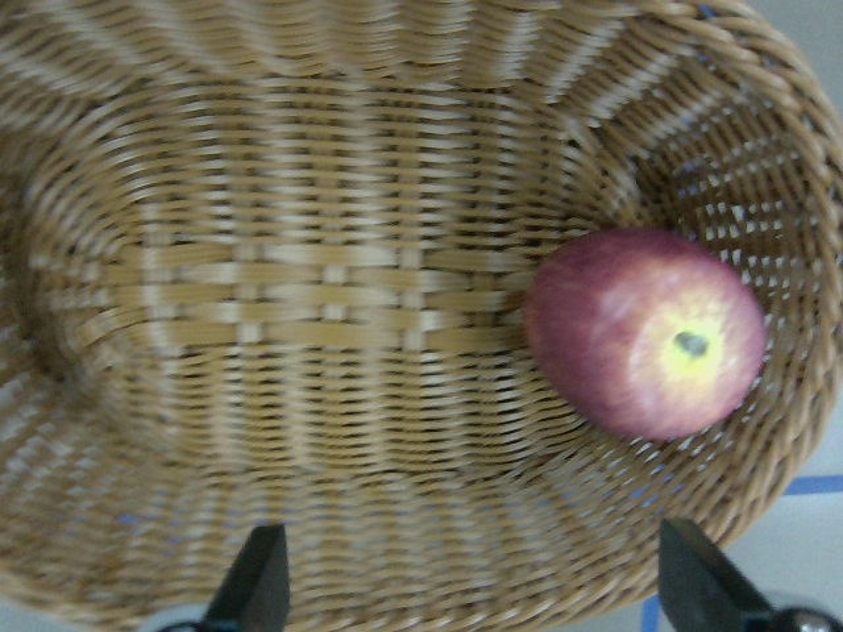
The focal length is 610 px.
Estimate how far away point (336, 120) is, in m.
0.239
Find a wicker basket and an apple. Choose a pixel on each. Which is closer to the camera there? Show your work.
Wicker basket: pixel (282, 213), depth ≈ 24.4 cm
Apple: pixel (646, 328), depth ≈ 20.1 cm
Depths: 20.1 < 24.4
Answer: apple
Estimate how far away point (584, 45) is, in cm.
21.0
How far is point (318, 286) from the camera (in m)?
0.252
